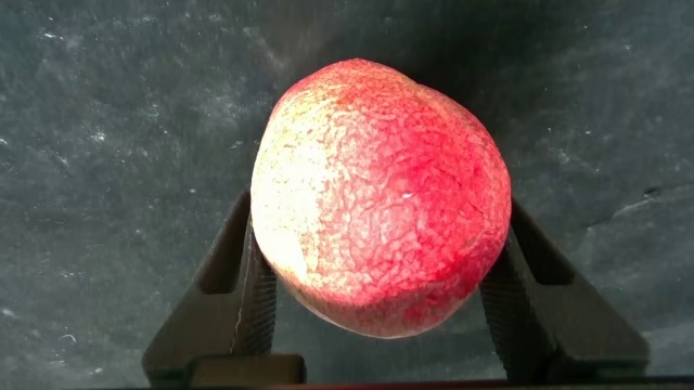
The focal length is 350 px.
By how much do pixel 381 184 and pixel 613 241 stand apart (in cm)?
15.0

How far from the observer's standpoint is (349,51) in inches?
4.17

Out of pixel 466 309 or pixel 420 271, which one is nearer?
pixel 420 271

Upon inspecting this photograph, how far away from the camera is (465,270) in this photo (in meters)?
0.065

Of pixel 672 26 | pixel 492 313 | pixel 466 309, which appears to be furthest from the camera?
pixel 466 309

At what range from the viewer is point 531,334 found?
0.223ft

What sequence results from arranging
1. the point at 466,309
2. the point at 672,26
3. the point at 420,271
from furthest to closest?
the point at 466,309
the point at 672,26
the point at 420,271

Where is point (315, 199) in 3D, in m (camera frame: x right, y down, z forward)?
(-0.005, 0.001, 0.063)

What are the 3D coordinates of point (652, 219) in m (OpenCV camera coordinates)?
(0.134, 0.011, 0.149)

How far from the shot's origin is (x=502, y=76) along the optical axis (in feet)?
0.370

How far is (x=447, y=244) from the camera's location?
62 mm

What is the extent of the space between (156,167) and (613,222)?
0.608 ft

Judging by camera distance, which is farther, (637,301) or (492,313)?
(637,301)

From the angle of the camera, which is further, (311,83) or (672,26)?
(672,26)

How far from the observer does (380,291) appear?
2.49 inches

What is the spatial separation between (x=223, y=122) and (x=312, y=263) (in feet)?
0.233

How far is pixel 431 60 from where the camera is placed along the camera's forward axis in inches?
4.28

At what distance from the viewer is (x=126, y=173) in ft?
0.406

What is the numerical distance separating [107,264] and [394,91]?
142 millimetres

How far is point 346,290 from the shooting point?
0.064 m

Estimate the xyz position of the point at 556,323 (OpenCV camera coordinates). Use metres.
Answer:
(0.040, 0.024, 0.065)

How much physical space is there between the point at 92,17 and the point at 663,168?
20.3 centimetres

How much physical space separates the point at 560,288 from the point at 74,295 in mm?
186
